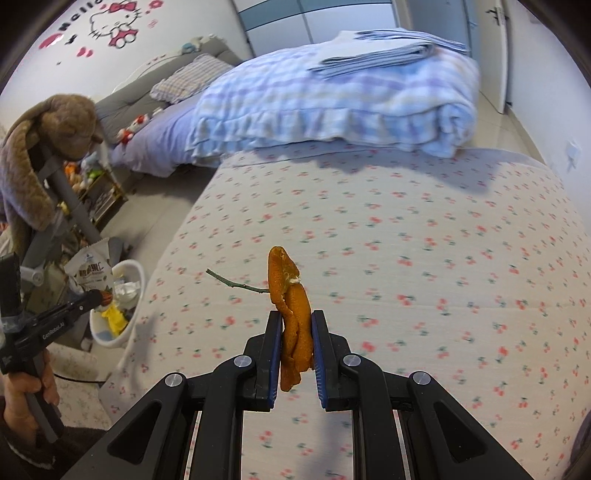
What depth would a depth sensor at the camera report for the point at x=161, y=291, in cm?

30.2 centimeters

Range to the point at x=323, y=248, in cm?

27.3 centimeters

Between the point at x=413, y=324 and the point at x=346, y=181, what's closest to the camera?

the point at x=413, y=324

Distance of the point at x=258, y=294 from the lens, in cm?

26.0 centimeters

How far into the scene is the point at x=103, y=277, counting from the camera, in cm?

20.7 centimeters

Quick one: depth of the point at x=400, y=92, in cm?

24.2 centimeters

